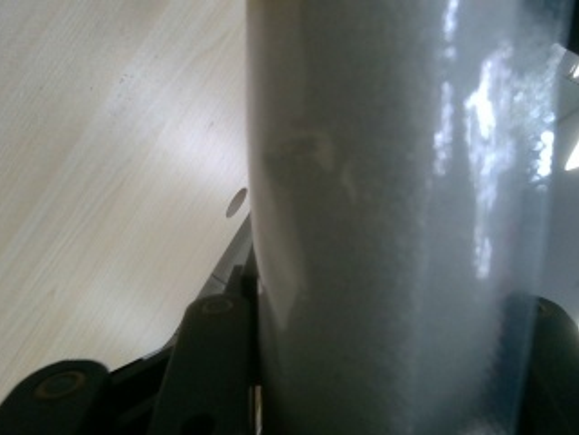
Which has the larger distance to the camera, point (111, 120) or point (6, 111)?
Point (111, 120).

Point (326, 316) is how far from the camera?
6.4 cm.

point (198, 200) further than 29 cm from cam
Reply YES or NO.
YES.

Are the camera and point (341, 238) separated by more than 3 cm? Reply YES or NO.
YES.

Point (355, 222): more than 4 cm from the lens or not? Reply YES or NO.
YES.

